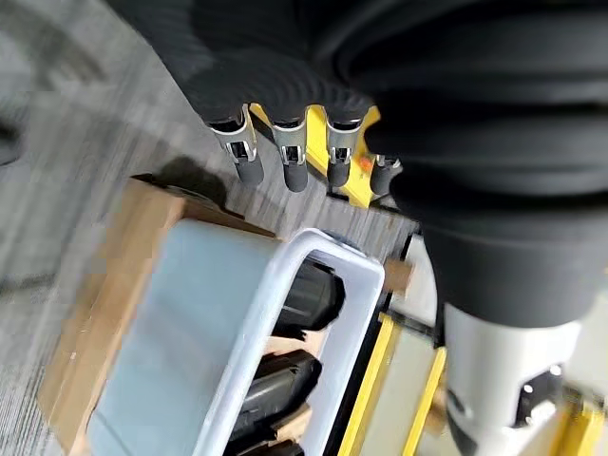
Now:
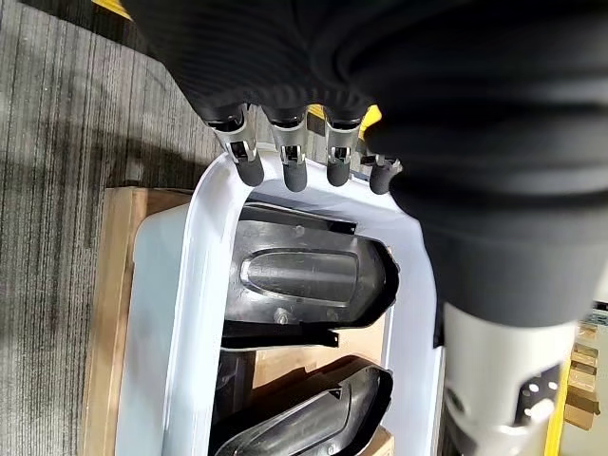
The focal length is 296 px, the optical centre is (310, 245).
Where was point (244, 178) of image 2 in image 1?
on the gripper
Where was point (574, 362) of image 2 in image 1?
hidden
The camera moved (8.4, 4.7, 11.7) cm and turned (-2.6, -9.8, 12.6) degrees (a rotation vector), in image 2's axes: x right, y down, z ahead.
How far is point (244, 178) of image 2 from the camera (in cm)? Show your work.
Same point in image 1: it moves with the camera, so can't triangulate
Depth by eye ~ 16.9 cm
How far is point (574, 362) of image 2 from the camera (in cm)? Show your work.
Same point in image 1: hidden, so can't triangulate
Depth by eye ~ 135.3 cm
